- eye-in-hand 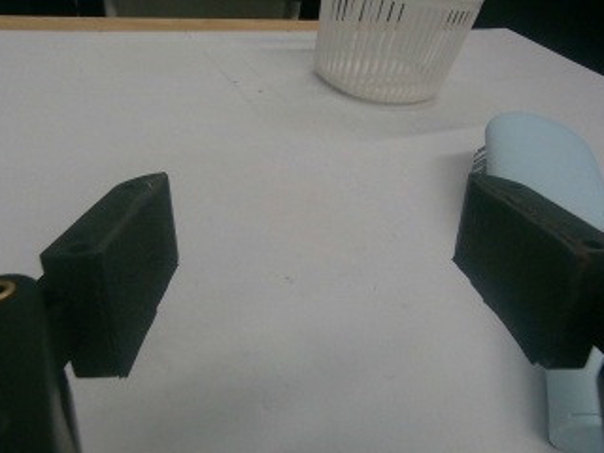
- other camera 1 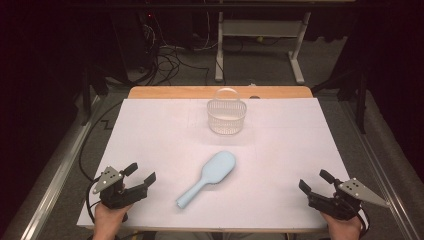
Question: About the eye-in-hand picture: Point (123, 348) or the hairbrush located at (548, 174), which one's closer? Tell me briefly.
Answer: Closer: point (123, 348)

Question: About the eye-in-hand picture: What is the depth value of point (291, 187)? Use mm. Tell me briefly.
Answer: Estimated at 248 millimeters.

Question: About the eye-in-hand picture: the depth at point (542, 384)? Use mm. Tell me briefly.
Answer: Close to 179 millimeters.

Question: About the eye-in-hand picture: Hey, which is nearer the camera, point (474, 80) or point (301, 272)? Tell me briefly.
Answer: The nearer one is point (301, 272).

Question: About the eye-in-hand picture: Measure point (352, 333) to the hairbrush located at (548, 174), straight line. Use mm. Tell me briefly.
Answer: That's roughly 154 millimeters.

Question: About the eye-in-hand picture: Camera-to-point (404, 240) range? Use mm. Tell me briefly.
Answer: Approximately 232 millimeters.

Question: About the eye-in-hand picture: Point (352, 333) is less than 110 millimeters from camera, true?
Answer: No.

